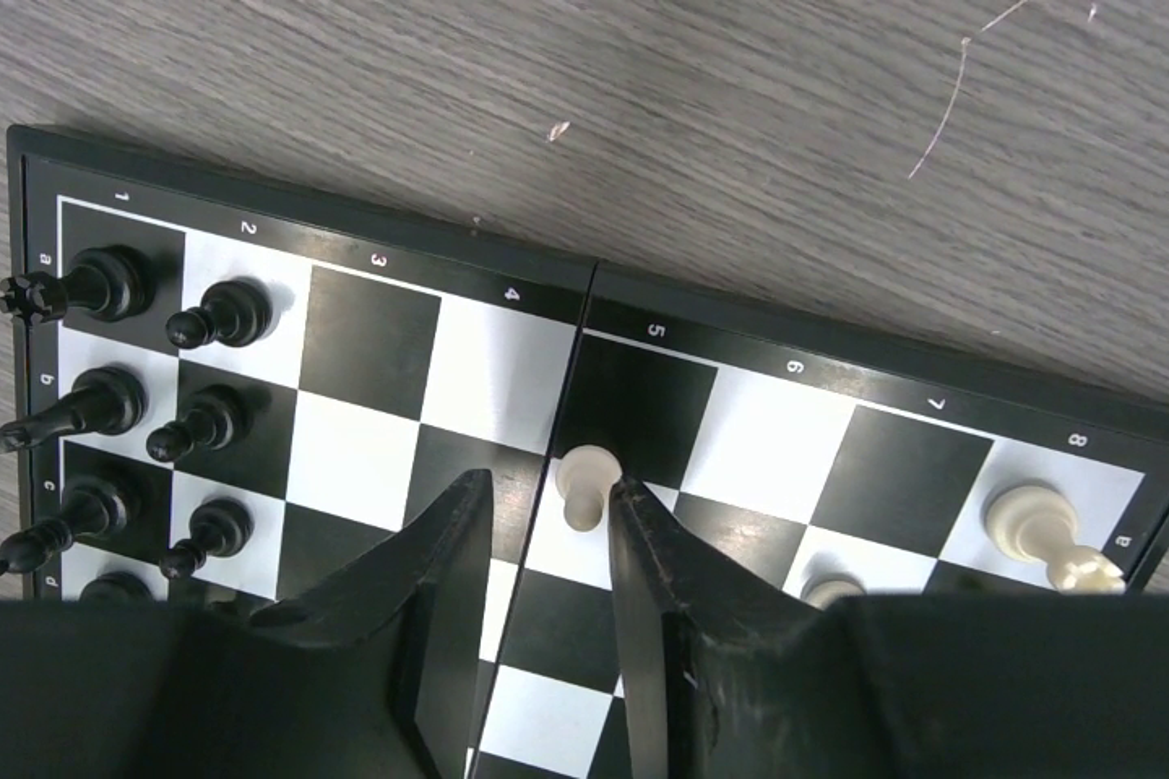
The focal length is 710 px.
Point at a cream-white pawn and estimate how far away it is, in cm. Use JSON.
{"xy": [590, 486], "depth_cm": 15.8}
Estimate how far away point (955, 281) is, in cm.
16.1
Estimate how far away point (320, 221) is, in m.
0.16
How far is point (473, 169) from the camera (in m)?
0.17
